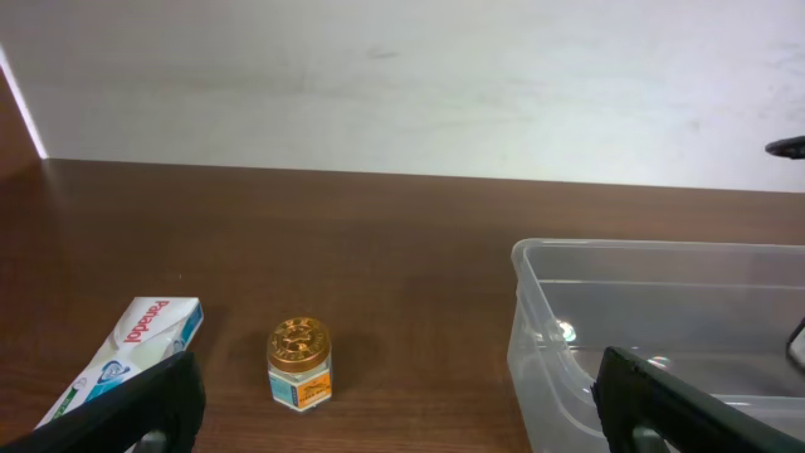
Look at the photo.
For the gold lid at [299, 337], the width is 3.9 cm.
